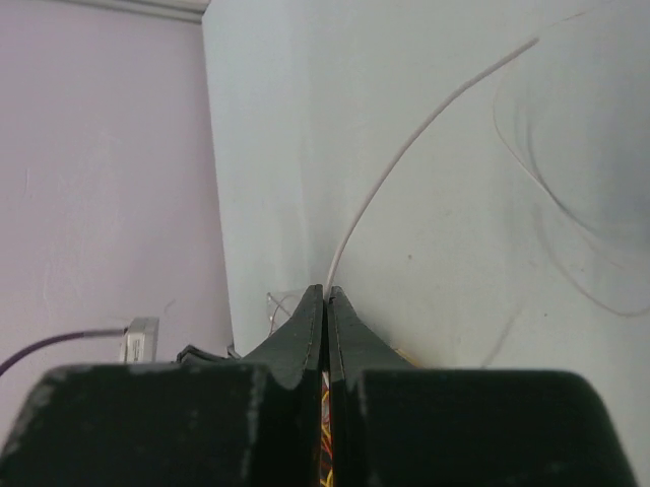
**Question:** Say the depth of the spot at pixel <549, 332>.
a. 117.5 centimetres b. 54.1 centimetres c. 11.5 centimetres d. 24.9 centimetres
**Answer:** d.

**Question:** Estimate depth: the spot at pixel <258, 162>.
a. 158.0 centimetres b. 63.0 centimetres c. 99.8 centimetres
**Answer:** b.

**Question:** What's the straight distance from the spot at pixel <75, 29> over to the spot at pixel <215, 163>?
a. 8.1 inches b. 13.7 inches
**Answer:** b.

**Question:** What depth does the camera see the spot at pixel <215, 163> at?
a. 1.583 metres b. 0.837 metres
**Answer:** b.

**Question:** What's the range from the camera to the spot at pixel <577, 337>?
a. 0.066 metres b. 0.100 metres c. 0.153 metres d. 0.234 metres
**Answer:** d.

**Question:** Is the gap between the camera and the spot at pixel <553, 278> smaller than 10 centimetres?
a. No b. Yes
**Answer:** a.

